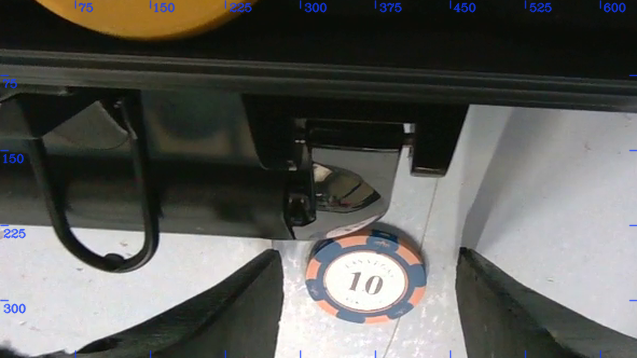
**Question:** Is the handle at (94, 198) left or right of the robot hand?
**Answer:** Left.

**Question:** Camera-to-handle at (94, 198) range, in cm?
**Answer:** 11 centimetres.

